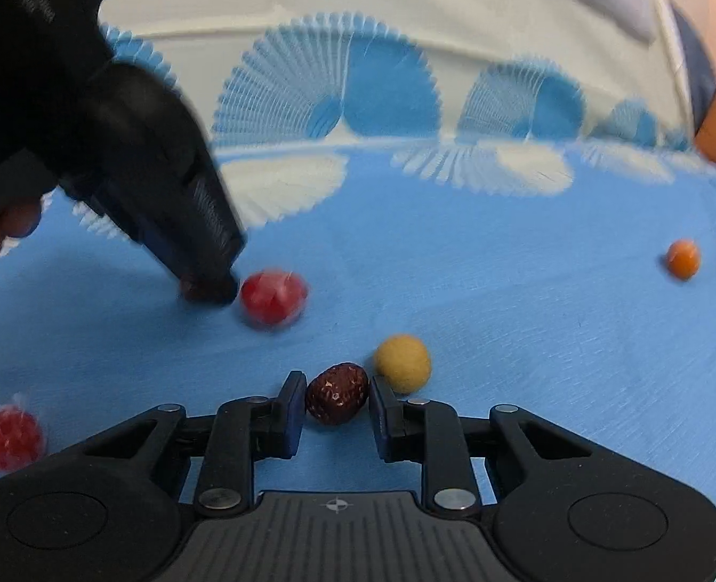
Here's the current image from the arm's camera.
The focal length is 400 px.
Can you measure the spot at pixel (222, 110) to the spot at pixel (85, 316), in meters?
Looks like 0.267 meters.

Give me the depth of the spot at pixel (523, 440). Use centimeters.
7.6 centimeters, roughly.

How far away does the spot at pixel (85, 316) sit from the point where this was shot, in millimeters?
Roughly 192 millimeters from the viewpoint.

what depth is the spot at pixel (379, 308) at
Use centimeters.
Around 21.2 centimeters.

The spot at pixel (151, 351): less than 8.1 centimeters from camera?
No

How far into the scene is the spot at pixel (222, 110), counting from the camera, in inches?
It's roughly 14.4 inches from the lens.

